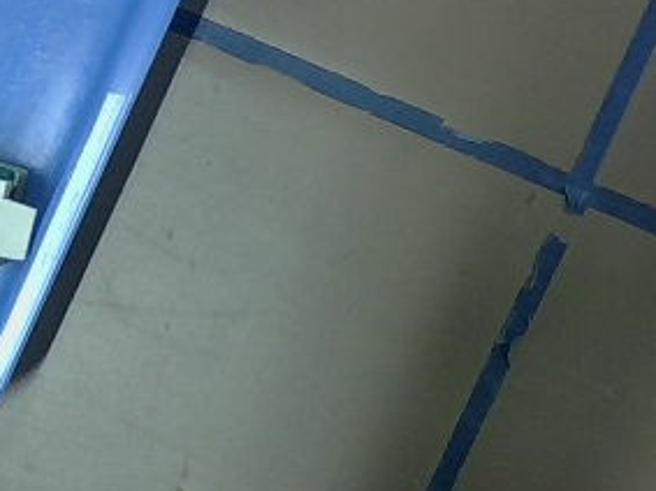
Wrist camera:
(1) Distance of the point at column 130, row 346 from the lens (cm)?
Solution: 46.5
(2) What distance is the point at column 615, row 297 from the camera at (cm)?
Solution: 46.0
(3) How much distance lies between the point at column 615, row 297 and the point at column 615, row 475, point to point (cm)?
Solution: 7.8
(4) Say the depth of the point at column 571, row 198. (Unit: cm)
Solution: 45.5
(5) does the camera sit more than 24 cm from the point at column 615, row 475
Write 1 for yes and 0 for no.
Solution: 1
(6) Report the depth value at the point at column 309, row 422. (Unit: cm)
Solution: 46.8
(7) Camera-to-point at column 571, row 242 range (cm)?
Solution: 45.7
